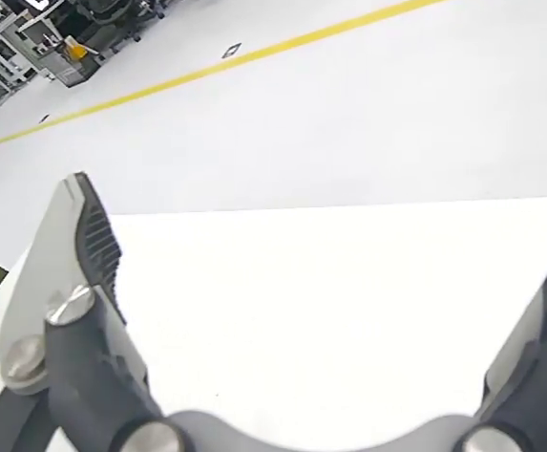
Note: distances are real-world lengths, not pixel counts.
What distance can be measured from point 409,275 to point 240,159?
1553 millimetres

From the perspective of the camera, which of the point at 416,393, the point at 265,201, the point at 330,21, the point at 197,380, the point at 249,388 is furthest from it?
the point at 330,21

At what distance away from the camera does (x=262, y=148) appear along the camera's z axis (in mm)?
1787

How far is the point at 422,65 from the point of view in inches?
58.49

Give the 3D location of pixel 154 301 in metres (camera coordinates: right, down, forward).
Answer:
(-0.123, 0.076, 0.514)

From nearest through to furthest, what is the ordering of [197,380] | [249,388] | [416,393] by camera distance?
[416,393] < [249,388] < [197,380]

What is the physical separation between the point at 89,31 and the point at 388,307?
3.784 meters

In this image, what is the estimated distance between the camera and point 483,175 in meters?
1.081

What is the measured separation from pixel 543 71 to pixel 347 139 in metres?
0.650

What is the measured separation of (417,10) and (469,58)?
1.655 ft

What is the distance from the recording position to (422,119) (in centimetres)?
133.2

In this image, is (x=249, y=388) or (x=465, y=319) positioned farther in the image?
(x=249, y=388)

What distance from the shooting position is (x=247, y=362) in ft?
1.268

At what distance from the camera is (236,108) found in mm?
2142

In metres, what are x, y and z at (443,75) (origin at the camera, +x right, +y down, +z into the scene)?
(0.546, -0.484, 1.381)

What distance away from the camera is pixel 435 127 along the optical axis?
50.47 inches

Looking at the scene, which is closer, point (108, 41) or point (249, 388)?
point (249, 388)

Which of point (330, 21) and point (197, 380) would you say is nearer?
point (197, 380)

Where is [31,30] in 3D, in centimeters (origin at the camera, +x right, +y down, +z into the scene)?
(-179.0, -142.5, 337.0)

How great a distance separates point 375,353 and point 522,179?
2.875 ft

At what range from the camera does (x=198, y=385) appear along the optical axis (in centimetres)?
40.8

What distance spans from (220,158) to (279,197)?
0.482m

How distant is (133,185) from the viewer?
7.344ft
